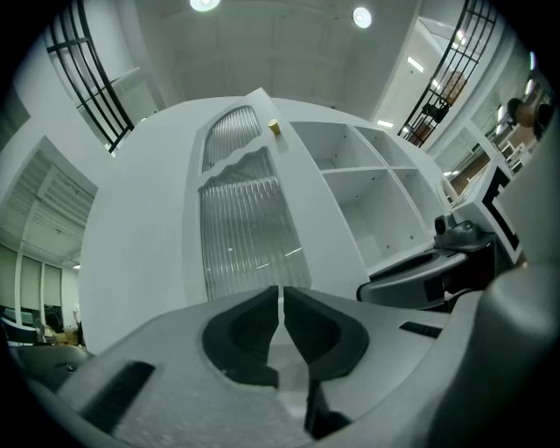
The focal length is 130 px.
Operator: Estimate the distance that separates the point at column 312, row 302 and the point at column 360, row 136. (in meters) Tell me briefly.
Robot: About 0.702 metres, straight-line.
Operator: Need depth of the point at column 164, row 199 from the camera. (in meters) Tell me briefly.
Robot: 0.570 metres.
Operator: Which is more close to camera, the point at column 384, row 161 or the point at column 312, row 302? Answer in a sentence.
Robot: The point at column 312, row 302 is closer to the camera.
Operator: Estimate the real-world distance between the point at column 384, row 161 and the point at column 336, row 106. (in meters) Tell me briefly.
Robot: Around 5.417 metres, point to point.
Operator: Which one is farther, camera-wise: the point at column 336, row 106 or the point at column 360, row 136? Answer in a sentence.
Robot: The point at column 336, row 106 is more distant.
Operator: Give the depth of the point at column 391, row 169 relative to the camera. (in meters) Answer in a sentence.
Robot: Its depth is about 0.408 metres.
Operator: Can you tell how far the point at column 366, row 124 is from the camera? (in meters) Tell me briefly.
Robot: Close to 1.141 metres.
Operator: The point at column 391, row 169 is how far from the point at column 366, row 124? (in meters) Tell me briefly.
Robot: 1.277 metres
